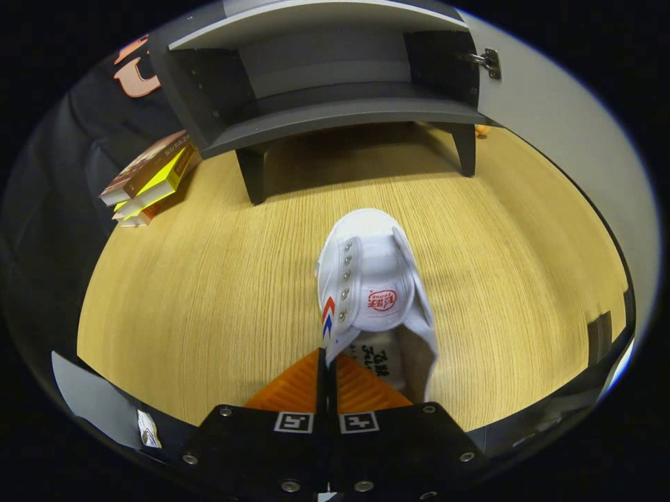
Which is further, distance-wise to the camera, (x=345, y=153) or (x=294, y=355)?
(x=345, y=153)

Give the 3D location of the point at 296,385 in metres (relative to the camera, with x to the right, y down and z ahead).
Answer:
(-0.019, 0.080, 0.098)

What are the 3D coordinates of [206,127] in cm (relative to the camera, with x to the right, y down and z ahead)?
(-13.6, -15.6, 18.3)

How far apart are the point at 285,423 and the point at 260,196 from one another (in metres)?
0.288

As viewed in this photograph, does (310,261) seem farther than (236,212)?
No

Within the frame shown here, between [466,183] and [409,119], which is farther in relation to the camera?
[466,183]

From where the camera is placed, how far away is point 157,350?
187 millimetres

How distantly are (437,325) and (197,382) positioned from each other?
0.787 ft

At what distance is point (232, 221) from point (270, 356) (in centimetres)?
20.6

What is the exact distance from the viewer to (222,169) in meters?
0.385

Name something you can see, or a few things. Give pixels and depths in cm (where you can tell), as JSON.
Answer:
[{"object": "wooden table", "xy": [211, 293], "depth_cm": 22.4}, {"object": "grey shoe cabinet", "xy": [329, 77]}, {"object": "white shoe", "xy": [373, 279]}]

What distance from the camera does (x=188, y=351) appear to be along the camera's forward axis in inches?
7.27

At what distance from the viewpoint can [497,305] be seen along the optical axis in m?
0.167

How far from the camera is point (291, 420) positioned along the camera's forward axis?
0.062 m

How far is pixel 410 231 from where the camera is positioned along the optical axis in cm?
22.9

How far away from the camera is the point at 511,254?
192mm

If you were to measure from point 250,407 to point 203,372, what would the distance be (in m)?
0.147

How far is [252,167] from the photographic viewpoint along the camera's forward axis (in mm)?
259
